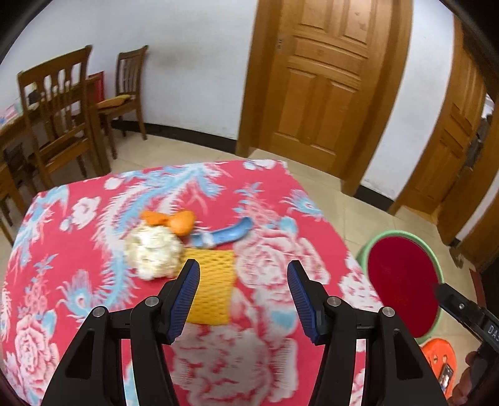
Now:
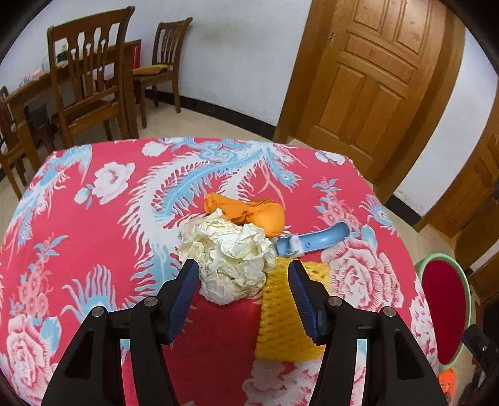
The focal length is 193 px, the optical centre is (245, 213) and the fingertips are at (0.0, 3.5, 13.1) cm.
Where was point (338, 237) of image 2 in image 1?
[245, 229]
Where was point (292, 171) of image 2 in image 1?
[217, 184]
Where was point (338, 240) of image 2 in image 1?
[246, 231]
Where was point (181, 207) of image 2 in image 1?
[131, 224]
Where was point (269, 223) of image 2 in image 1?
[178, 225]
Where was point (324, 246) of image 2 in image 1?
[234, 238]
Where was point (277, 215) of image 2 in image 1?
[185, 218]
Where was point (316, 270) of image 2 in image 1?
[221, 256]
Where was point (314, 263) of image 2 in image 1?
[223, 251]
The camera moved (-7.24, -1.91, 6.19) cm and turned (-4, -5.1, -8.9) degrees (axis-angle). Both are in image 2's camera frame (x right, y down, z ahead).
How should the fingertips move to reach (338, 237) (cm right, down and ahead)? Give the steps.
In image 1: (245, 229)
Lens distortion: too large to triangulate
Depth ≈ 17.1 cm
Right of the camera ≈ 9.0 cm
Down from the camera ≈ 2.3 cm
Offset = (right, down, depth) − fingertips = (9.0, 2.3, 17.1) − (0.0, 3.5, 13.1) = (9.0, -1.2, 4.0) cm
Would closing now pinch that exact spot? no
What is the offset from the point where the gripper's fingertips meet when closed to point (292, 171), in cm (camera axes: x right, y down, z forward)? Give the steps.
In image 1: (217, 184)
Lens distortion: small
Without the rotation = (217, 184) rotated by (4, 5.1, 8.9) degrees = (240, 168)
Shift in x = 240 − 292 = -52 px
Pixels from centre = 240 − 245 = -5 px
Depth = (focal length × move right − pixels from centre × move ahead) / shift = (193 × (-7.24) − (-5) × 6.19) / (-52) = (-1397.32 − (-30.95)) / (-52) = -1366.37 / (-52) = 26.3 cm
Right of the camera ≈ 6.6 cm
Down from the camera ≈ -5.9 cm
Offset = (right, down, depth) − fingertips = (6.6, -5.9, 26.3) − (0.0, 3.5, 13.1) = (6.6, -9.4, 13.2) cm
Would closing now pinch that exact spot? no
